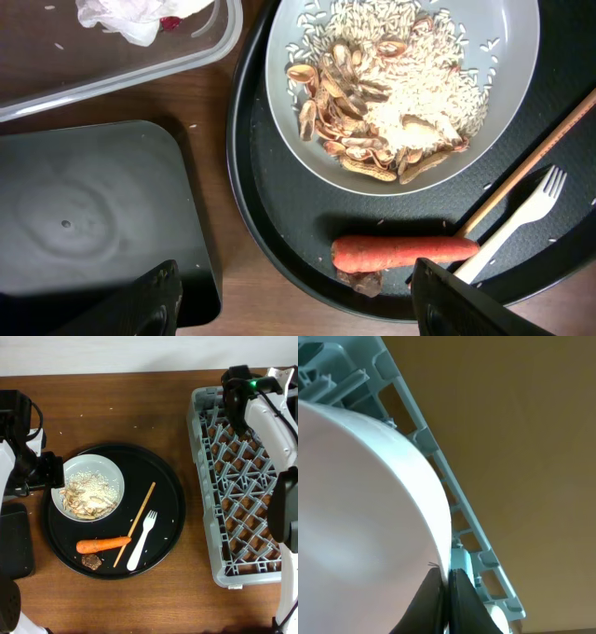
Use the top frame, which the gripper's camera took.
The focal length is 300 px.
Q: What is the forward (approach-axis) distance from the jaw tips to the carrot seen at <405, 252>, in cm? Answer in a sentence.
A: The axial distance from the jaws to the carrot seen at <405, 252> is 13.2 centimeters.
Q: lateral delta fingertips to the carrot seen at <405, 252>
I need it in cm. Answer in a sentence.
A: To line the gripper up with the carrot seen at <405, 252>, it needs to move 9.3 centimeters right.
